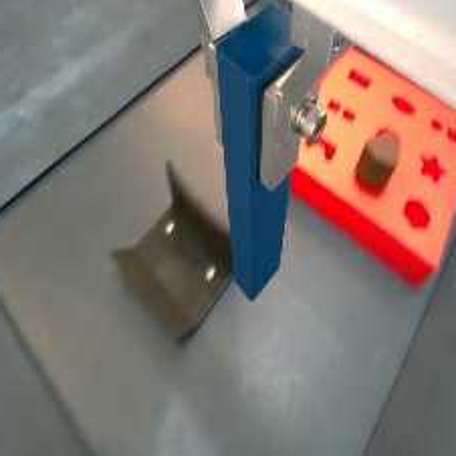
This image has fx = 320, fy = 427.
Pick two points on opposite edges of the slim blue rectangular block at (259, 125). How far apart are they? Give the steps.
Actual size ≈ 15.2 cm
Edges: (259, 15), (259, 291)
Size in the image = 291 - 15 = 276 px
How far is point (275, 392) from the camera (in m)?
0.361
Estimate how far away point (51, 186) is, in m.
0.461
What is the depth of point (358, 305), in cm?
40.7
